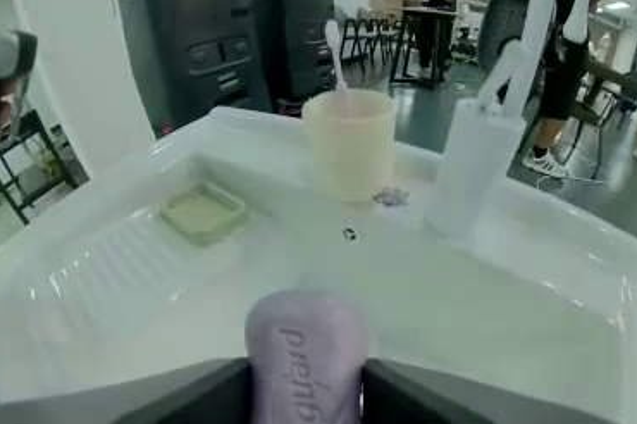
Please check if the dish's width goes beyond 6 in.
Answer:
No
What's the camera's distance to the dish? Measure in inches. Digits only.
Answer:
13.4
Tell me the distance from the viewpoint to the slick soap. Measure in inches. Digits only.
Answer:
3.2
